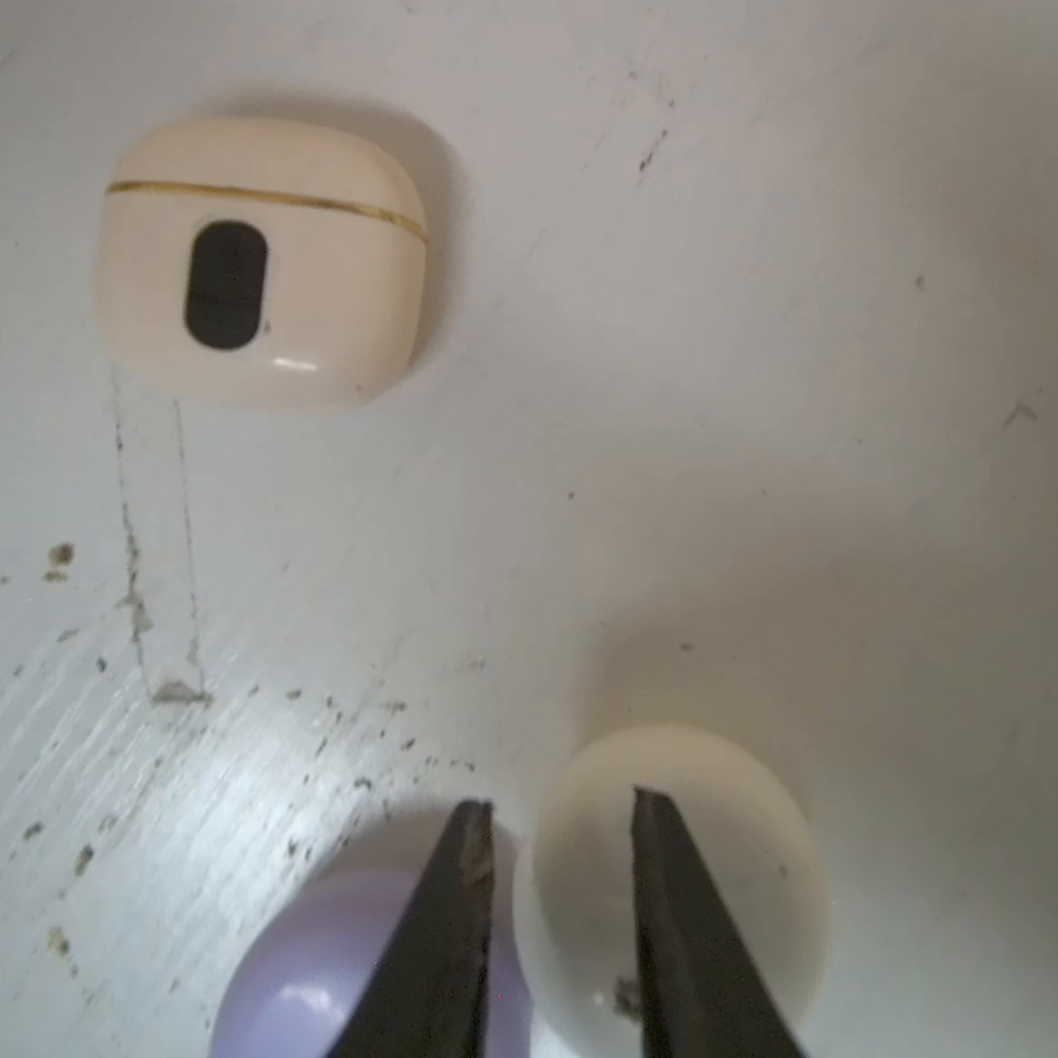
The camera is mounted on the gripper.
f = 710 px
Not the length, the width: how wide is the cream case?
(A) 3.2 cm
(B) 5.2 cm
(B) 5.2 cm
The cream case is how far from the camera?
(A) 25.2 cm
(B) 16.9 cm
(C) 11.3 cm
(C) 11.3 cm
